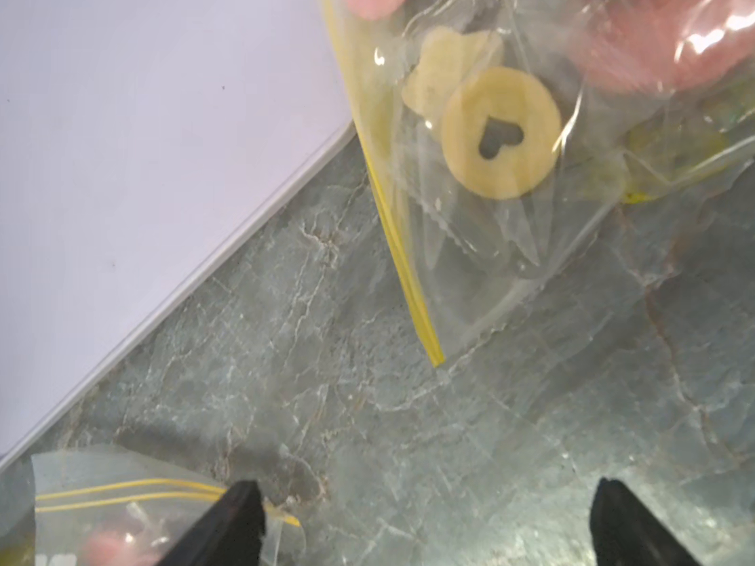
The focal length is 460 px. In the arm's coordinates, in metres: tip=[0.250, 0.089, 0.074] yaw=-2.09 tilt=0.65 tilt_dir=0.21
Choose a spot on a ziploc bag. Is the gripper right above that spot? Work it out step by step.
Ziploc bag: at (119, 503)
Where the gripper would land: (508, 418)
Offset right in the image ~ -0.183 m
Offset up in the image ~ -0.061 m
Image right, in the arm's axes = (cos(yaw), sin(yaw)) = (cos(-2.09), sin(-2.09)) = (-0.496, -0.868)
Image up, in the arm's axes = (-sin(yaw), cos(yaw)) = (0.868, -0.496)
Move = offset right * image right + offset up * image up = -0.183 * (-0.496, -0.868) + (-0.061) * (0.868, -0.496) = (0.038, 0.189) m
Target = tip + move = (0.250, 0.089) + (0.038, 0.189) = (0.288, 0.278) m
Distance to move = sqrt(0.038**2 + 0.189**2) = 0.193 m
Lined up (within 0.02 m)? 0.193 >= 0.02, so no
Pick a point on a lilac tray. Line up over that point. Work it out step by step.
Lilac tray: at (119, 108)
Where the gripper would land: (508, 418)
Offset right in the image ~ -0.201 m
Offset up in the image ~ 0.119 m
Image right, in the arm's axes = (cos(yaw), sin(yaw)) = (cos(-2.09), sin(-2.09)) = (-0.496, -0.868)
Image up, in the arm's axes = (-sin(yaw), cos(yaw)) = (0.868, -0.496)
Move = offset right * image right + offset up * image up = -0.201 * (-0.496, -0.868) + 0.119 * (0.868, -0.496) = (0.203, 0.115) m
Target = tip + move = (0.250, 0.089) + (0.203, 0.115) = (0.453, 0.204) m
Distance to move = sqrt(0.203**2 + 0.115**2) = 0.233 m
Lined up already (within 0.02 m)? 0.233 >= 0.02, so no
